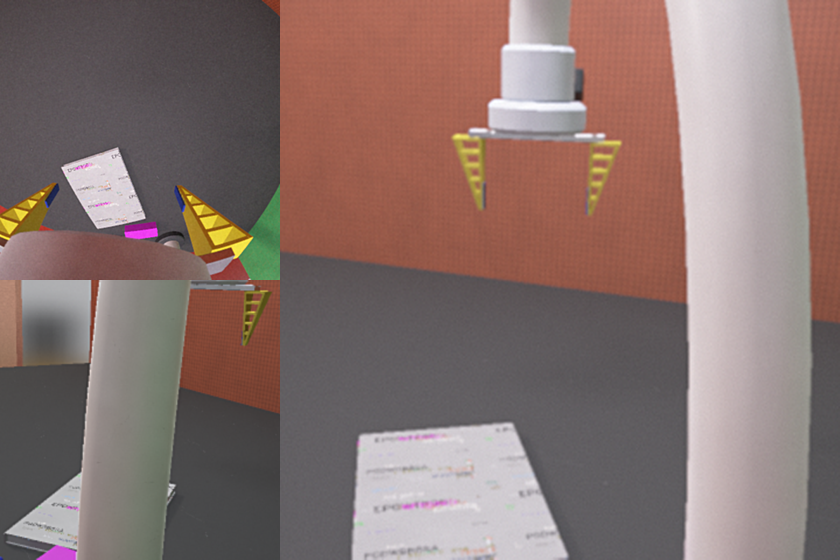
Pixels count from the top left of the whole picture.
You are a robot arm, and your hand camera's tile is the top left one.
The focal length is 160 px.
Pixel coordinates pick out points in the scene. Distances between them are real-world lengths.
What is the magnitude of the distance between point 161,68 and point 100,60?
4.52 inches

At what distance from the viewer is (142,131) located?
304 millimetres

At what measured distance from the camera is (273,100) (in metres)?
0.304

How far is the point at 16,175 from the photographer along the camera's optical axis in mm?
312

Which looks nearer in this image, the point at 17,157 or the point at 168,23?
the point at 168,23

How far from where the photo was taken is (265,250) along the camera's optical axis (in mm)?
327

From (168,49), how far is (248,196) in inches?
18.10

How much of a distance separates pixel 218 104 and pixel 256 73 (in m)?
0.148

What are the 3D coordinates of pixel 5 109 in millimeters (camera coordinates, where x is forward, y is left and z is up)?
(265, 314, 72)

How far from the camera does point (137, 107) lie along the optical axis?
29.1 cm

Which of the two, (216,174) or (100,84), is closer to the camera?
(100,84)

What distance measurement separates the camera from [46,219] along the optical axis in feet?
1.169

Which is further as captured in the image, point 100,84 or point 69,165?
point 69,165

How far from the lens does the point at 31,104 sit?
0.270 m

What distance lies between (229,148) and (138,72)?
0.265m

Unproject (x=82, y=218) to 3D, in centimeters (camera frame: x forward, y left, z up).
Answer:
(35.7, 14.8, -20.8)

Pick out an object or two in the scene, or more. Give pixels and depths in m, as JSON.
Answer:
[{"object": "block", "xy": [141, 230], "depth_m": 0.348}, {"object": "book", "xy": [105, 189], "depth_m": 0.322}]

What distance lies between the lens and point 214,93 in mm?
292
